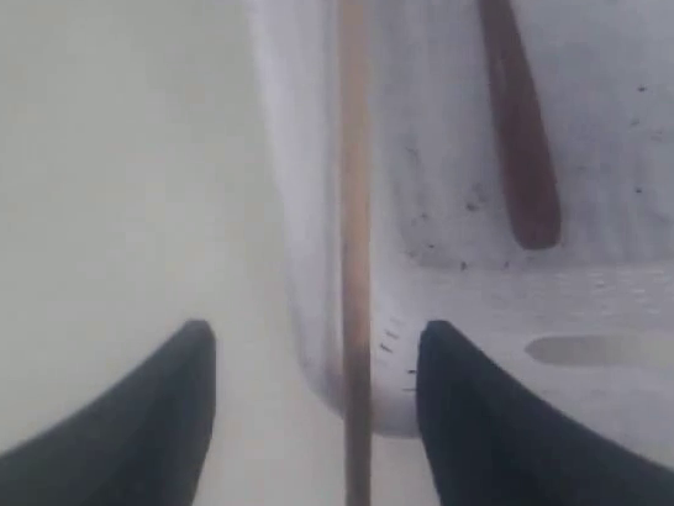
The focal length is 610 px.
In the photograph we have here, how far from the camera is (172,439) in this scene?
0.090 meters

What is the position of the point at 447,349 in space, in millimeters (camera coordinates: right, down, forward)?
(19, 16, 104)

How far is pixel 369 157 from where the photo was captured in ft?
0.715

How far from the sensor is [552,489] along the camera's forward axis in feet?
0.211

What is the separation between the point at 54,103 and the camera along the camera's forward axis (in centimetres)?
24.6

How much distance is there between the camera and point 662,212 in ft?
0.657

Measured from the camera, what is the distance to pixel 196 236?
0.802 feet

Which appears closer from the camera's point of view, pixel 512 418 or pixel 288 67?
pixel 512 418

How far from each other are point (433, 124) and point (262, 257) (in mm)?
84

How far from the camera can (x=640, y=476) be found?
6.8 cm

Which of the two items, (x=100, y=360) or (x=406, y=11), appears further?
(x=100, y=360)

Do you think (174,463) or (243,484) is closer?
(174,463)

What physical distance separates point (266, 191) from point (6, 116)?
0.120 metres

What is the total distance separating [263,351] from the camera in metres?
0.249

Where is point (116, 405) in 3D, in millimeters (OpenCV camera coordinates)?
(-30, 20, 83)

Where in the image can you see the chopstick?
[354,193]

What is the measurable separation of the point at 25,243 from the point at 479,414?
0.240m

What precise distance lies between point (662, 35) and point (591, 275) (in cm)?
7.9
